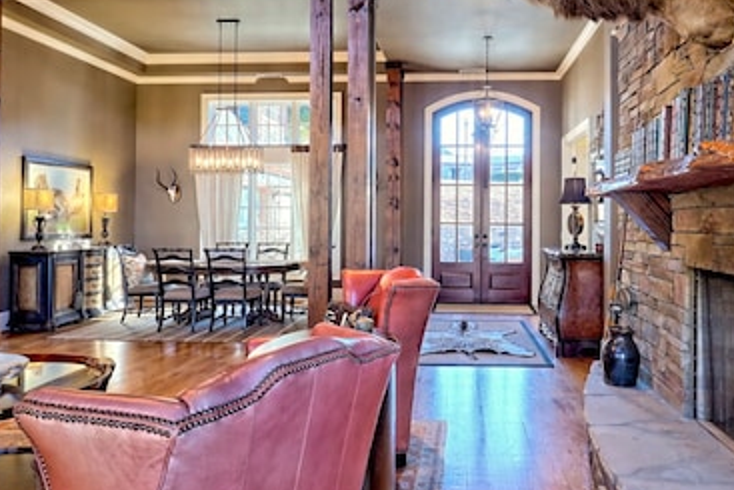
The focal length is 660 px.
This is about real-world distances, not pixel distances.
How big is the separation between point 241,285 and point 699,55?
5.70 m

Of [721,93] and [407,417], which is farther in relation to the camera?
[407,417]

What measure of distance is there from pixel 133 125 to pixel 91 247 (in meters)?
2.17

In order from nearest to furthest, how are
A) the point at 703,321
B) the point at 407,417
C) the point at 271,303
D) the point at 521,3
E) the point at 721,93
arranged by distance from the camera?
1. the point at 721,93
2. the point at 703,321
3. the point at 407,417
4. the point at 521,3
5. the point at 271,303

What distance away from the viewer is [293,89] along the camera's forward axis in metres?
9.42

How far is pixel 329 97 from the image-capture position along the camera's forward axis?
5468mm

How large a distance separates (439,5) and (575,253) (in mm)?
2744

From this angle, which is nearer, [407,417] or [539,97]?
[407,417]

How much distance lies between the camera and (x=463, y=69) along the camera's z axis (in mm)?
9004

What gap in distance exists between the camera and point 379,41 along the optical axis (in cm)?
778

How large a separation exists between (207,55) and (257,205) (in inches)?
85.2

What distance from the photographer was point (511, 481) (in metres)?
3.11

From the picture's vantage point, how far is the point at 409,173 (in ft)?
31.3

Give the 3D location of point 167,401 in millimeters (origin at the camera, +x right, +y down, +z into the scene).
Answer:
(-310, 242, 1087)

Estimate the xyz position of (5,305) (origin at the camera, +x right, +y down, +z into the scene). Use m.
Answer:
(-3.62, 0.59, 7.07)

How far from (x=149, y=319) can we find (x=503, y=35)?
17.2 feet

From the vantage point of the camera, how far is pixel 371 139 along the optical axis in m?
5.59

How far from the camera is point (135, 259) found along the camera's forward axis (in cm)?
785

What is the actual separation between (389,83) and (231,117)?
2.28 meters

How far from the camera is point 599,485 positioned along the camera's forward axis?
261 cm

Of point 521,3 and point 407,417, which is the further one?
point 521,3

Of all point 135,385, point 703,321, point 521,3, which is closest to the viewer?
point 703,321

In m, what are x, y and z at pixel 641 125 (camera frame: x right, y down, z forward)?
(1.38, -0.60, 3.19)
